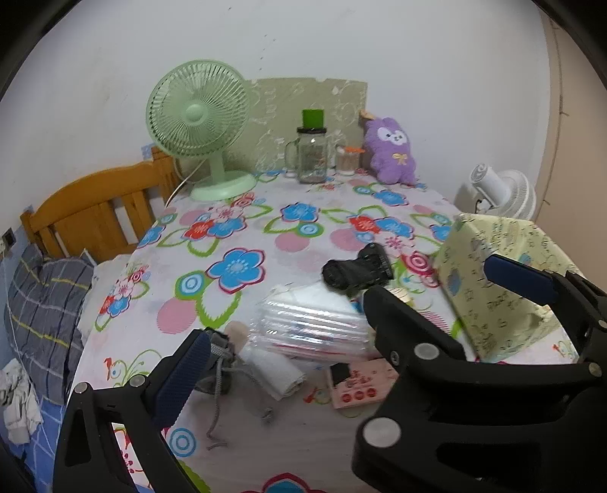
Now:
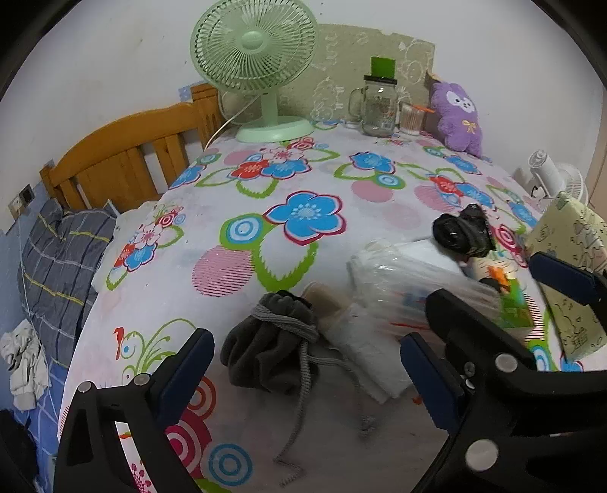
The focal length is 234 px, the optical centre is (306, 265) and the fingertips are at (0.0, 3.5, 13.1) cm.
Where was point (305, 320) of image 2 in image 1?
[220, 345]
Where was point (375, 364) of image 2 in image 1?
[268, 373]
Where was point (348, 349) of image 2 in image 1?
[252, 363]
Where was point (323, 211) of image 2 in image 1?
[249, 264]
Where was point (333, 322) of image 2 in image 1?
[242, 346]
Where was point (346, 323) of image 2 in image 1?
[250, 347]
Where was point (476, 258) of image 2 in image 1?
[363, 291]
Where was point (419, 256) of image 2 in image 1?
[306, 297]
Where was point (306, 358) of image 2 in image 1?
[220, 368]
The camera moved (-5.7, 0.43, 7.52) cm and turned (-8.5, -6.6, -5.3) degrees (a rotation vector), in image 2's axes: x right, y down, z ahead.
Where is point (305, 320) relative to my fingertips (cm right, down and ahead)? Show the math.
Same point in image 1: (220, 345)
Lens distortion: too large to triangulate
Depth ≈ 12.4 cm
Right of the camera = (x - centre x) · depth / focal length = (305 - 306) · 12.4 / 234 = -0.1 cm
Down from the camera = (y - centre y) · depth / focal length = (320 - 265) · 12.4 / 234 = 2.9 cm
From the fingertips = (right, down, depth) - fingertips = (-0.1, 2.9, 12.4) - (0.0, 3.5, 13.1) = (-0.1, -0.6, -0.7) cm
Between the fingers? yes
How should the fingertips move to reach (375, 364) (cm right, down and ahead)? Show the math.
Same point in image 1: (268, 373)
Lens distortion: too large to triangulate
Depth ≈ 12.4 cm
Right of the camera ≈ 4.0 cm
Down from the camera ≈ 5.8 cm
From the fingertips = (right, down, depth) - fingertips = (4.0, 5.8, 12.4) - (0.0, 3.5, 13.1) = (4.0, 2.3, -0.7) cm
Between the fingers? no
